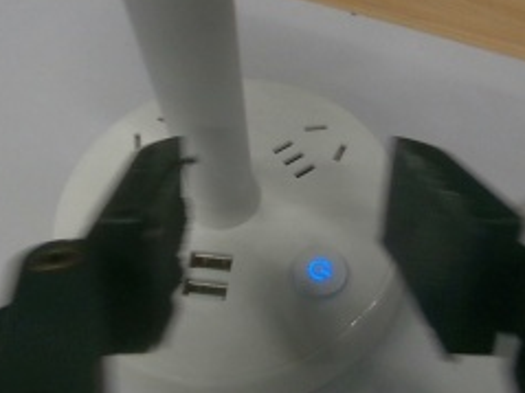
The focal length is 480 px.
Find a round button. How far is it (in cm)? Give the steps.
Location: (319, 268)
Endpoints: (293, 272), (345, 272)
Span in the image = 345 - 293 = 52 px
Real span ≈ 1.5 cm
Depth = focal length · real span / span in the image = 480 · 1.5 / 52 = 13.8 cm
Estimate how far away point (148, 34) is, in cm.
9.9
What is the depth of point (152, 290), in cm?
7.4
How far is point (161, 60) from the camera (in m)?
0.103
